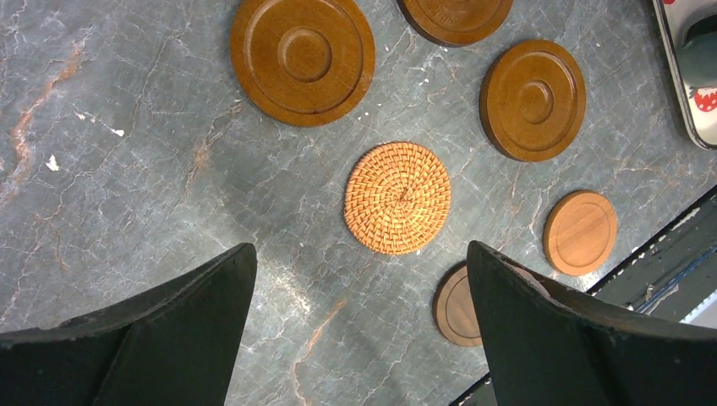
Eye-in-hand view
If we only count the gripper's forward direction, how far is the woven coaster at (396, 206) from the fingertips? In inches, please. ~4.7 in
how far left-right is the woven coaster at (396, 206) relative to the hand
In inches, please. 1.2 in right
